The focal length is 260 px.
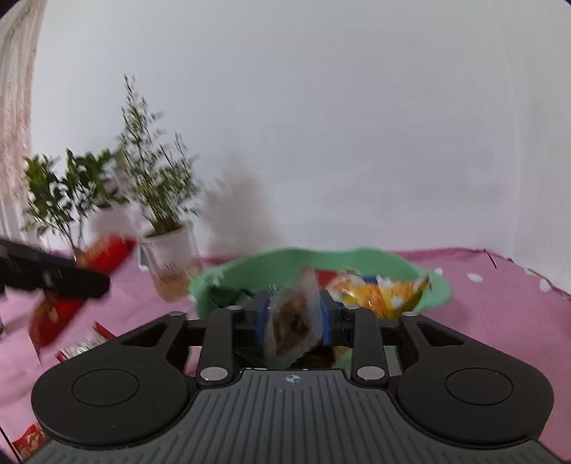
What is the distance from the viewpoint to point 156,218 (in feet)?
1.306

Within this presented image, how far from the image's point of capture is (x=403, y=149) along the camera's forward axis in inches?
15.83

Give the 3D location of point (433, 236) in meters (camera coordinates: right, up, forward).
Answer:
(0.252, -0.008, 0.434)

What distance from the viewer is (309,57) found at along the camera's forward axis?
38.4 cm

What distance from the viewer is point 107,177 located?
0.533 m

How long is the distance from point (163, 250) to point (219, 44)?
390 millimetres

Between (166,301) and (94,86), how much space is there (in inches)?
23.38

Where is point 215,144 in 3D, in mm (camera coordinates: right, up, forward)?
(-146, 165, 472)

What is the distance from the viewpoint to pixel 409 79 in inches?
14.15

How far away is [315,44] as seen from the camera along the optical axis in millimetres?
373

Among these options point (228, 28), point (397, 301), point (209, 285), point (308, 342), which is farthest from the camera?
point (228, 28)

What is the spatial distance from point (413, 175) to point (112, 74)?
2.324ft

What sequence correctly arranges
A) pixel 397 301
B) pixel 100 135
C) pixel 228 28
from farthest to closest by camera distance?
pixel 100 135 > pixel 228 28 > pixel 397 301

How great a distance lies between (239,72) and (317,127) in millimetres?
179

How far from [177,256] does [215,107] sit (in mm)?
279

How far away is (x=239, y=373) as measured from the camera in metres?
0.062

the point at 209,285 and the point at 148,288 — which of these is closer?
the point at 209,285

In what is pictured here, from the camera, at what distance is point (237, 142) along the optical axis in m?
0.463

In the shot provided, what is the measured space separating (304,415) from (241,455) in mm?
16

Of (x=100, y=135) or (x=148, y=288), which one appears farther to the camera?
(x=100, y=135)

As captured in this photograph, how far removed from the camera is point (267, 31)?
37.8cm

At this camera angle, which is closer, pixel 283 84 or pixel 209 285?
pixel 209 285

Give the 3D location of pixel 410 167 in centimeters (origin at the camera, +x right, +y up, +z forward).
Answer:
(19.6, 10.8, 40.9)
